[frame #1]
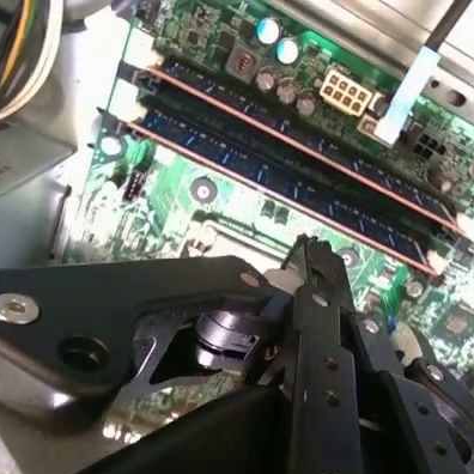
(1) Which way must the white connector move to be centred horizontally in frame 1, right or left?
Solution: left
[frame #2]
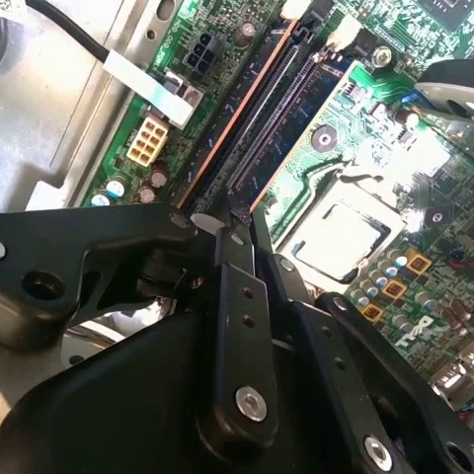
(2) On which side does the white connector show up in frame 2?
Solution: left
